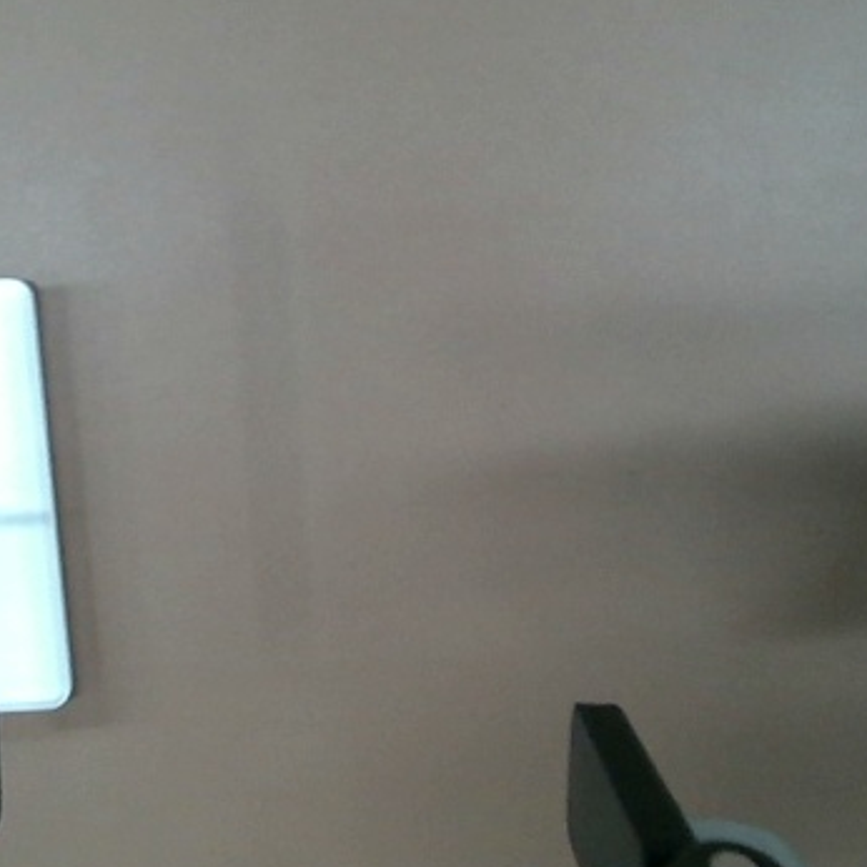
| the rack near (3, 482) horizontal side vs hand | left |
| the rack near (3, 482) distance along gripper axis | 36.7 cm |
